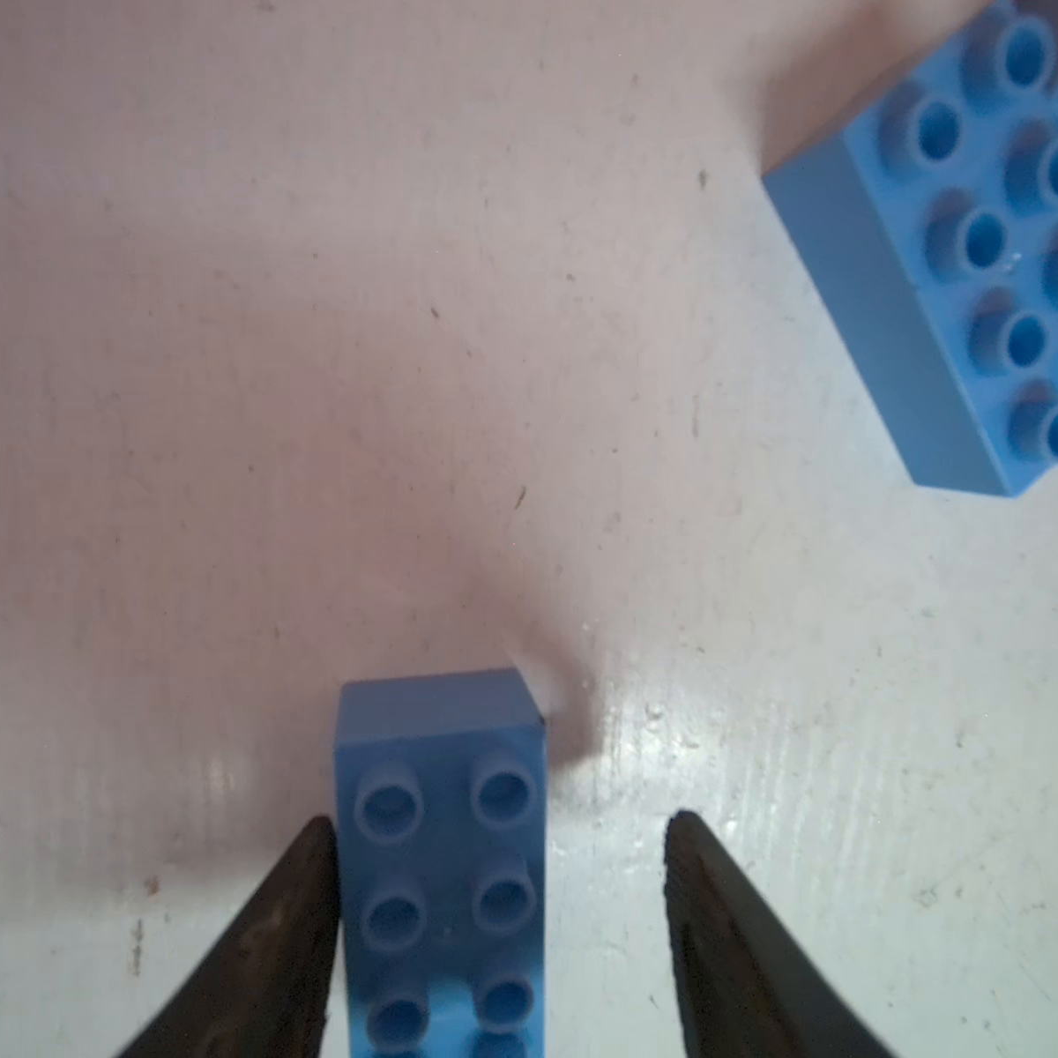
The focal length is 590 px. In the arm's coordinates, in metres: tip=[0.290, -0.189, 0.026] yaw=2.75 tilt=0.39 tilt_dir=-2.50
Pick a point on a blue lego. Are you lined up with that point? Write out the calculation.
Blue lego: at (437, 740)
Spot straight below the gripper: (491, 854)
Offset right in the picture: about -0.009 m
Offset up in the picture: about 0.022 m
Picture right, in the arm's axes = (cos(yaw), sin(yaw)) = (cos(2.75), sin(2.75)) = (-0.924, 0.382)
Picture up, in the arm's axes = (-sin(yaw), cos(yaw)) = (-0.382, -0.924)
Move = offset right * picture right + offset up * picture up = -0.009 * (-0.924, 0.382) + 0.022 * (-0.382, -0.924) = (0.000, -0.024) m
Goal = tip + move = (0.290, -0.189) + (0.000, -0.024) = (0.290, -0.213) m
Distance to move = sqrt(0.000^2 + (-0.024)^2) = 0.024 m
Lined up (within 0.02 m)? 0.024 >= 0.02, so no
